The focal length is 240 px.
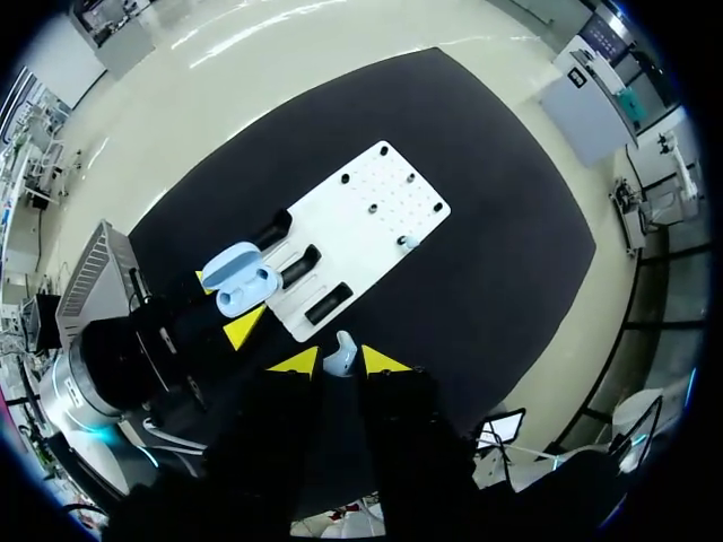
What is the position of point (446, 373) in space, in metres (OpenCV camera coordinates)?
(0.151, 0.167, 0.316)

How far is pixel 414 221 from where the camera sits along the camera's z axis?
33.5 cm

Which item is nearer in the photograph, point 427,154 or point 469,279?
point 469,279

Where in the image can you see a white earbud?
[340,353]

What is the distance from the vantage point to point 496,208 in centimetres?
35.2

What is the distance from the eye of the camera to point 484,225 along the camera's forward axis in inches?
13.63

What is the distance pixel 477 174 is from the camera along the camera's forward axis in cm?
35.8

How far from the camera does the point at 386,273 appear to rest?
32.7 centimetres

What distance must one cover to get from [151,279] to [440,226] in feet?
1.593

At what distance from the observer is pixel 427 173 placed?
0.351 m

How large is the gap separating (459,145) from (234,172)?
394 mm

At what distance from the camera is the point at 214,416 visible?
0.936ft

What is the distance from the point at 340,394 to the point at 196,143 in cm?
51.0

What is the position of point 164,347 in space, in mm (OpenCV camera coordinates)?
(-149, 68, 143)

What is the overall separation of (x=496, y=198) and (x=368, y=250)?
25.6cm

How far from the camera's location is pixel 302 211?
328mm

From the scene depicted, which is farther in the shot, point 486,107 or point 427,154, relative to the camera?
point 486,107

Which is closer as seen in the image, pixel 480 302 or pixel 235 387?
pixel 235 387
